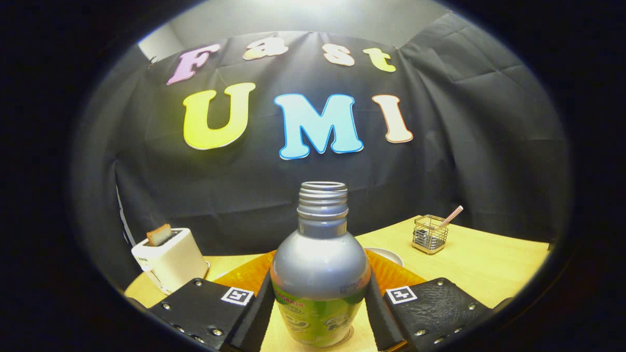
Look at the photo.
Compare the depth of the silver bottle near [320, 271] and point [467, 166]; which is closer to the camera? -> the silver bottle near [320, 271]
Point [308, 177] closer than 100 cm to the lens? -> yes
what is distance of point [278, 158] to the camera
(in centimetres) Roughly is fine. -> 59 cm
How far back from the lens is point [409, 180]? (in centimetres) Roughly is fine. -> 71 cm
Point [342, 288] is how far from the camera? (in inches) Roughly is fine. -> 3 in
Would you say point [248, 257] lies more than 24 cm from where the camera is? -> yes
